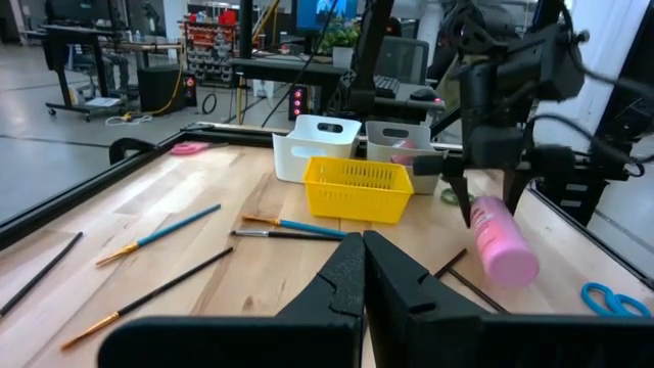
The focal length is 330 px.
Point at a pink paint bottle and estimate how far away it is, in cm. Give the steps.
Location: (509, 261)
Opposite edges: (479, 254), (519, 231)
Apparent span = √((519 − 479)² + (254 − 231)²) = 46 px
Actual span ≈ 4.7 cm
Distance = focal length × actual span / apparent span = 330 × 4.7 / 46 = 33.7 cm
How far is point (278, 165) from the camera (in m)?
0.56
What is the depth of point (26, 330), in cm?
25.7
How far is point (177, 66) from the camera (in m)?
3.65
